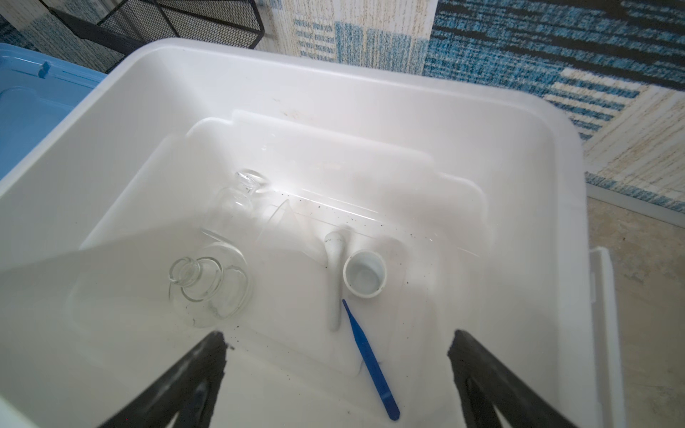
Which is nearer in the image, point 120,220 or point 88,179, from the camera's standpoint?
point 88,179

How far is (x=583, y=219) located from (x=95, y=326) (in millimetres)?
335

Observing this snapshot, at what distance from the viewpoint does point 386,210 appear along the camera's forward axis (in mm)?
285

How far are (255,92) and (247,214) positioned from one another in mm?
159

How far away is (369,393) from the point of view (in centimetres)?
23.1

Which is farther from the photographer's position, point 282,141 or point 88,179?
point 282,141

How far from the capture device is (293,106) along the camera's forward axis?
209 millimetres

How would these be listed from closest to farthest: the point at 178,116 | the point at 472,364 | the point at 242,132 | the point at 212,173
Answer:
1. the point at 472,364
2. the point at 178,116
3. the point at 242,132
4. the point at 212,173

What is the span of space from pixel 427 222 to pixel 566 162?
149 mm

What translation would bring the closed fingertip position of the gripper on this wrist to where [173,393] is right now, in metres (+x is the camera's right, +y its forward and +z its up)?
(-0.045, -0.027, 0.003)

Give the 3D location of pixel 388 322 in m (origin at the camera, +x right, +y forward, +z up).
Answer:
(0.052, 0.254, -0.110)

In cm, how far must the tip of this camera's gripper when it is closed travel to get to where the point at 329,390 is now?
18.1

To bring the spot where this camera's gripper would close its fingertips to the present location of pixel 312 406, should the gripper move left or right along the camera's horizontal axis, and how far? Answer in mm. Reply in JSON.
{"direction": "left", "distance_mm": 24}

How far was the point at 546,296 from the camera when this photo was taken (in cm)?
11.5

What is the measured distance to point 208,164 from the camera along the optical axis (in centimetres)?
27.1

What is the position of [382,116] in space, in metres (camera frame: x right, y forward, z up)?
(0.033, 0.182, 0.066)

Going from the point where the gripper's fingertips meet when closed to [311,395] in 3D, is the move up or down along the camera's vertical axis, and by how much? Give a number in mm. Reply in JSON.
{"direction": "down", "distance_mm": 118}

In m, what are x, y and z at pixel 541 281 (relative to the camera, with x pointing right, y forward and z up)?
(0.102, 0.121, -0.033)

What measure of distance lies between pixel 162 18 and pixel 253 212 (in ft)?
1.320

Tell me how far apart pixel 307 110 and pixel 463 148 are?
0.127 metres

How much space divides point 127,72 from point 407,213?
0.278 m

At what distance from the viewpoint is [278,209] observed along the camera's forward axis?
1.058 ft

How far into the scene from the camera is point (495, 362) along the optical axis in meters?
0.075

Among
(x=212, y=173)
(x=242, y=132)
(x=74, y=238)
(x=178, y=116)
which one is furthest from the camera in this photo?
(x=212, y=173)

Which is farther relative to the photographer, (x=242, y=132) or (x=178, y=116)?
(x=242, y=132)

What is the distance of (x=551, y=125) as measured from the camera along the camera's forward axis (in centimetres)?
13.4

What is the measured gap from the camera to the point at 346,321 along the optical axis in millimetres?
259
